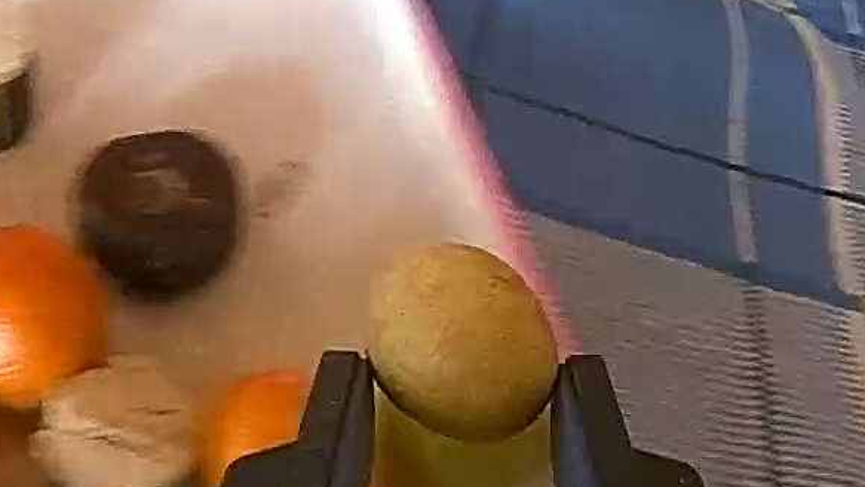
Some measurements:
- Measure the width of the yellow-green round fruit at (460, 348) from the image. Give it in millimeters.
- 24 mm
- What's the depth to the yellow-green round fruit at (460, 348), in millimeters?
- 112 mm
